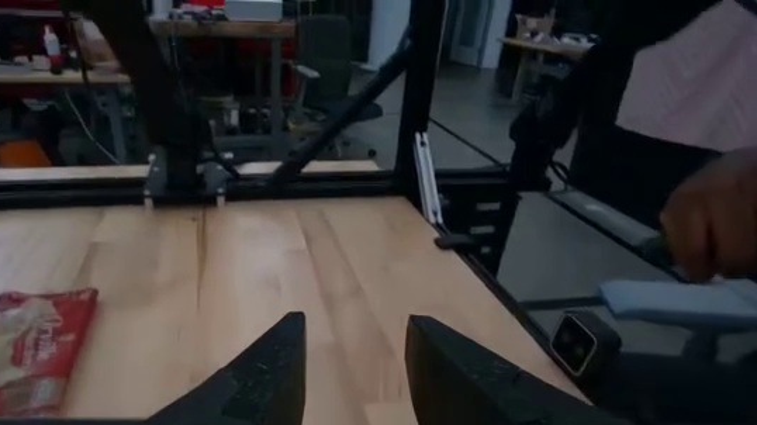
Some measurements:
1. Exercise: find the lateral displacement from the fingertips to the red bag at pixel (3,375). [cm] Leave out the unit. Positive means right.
-27.4
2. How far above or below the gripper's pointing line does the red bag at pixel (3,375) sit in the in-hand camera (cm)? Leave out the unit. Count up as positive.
-16.4
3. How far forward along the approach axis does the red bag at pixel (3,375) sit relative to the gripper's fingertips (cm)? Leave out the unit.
22.1
